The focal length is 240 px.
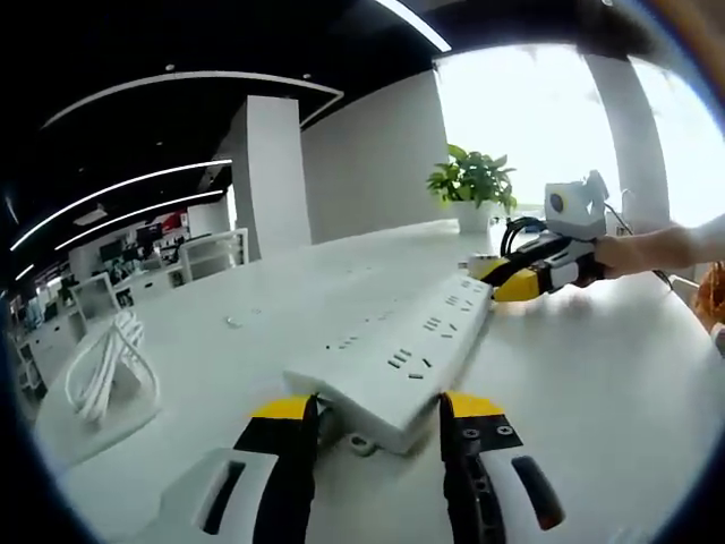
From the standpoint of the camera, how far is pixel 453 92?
1754mm

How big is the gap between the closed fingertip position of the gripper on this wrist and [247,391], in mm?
99

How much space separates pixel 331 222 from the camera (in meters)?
3.31

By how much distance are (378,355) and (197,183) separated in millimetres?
5939

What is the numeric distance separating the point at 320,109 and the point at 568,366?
12.008 ft

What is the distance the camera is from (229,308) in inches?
13.08

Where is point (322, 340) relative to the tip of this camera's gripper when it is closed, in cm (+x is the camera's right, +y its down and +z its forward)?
(-4.5, 0.2, 9.4)

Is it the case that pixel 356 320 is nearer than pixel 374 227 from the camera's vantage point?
Yes

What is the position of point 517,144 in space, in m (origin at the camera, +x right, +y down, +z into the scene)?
(1.301, -1.265, 1.607)

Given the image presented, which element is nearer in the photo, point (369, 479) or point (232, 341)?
point (369, 479)

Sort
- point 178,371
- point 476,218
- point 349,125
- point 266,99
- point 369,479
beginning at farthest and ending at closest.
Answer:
point 349,125
point 266,99
point 476,218
point 178,371
point 369,479

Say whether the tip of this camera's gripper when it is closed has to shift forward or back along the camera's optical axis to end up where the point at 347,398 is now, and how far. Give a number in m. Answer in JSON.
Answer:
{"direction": "back", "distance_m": 0.030}

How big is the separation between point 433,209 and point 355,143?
135.4 centimetres

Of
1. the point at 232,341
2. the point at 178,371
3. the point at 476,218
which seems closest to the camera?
the point at 178,371

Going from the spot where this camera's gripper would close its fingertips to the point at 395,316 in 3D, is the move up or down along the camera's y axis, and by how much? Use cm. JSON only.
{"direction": "up", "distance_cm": 2.9}

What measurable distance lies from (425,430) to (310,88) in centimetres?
335.0

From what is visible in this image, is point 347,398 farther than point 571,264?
No

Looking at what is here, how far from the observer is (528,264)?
0.731 feet

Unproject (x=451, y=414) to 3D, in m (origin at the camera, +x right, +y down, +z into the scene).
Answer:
(0.031, 0.051, 0.081)

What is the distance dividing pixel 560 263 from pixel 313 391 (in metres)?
0.25

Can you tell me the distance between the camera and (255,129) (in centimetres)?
203.7

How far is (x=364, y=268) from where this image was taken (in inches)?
18.82

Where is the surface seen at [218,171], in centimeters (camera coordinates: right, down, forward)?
(-332.8, -241.8, 393.3)

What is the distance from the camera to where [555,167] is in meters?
1.46

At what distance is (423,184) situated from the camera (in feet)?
7.56

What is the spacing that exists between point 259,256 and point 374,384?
2635 mm

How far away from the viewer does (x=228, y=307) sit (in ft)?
1.10
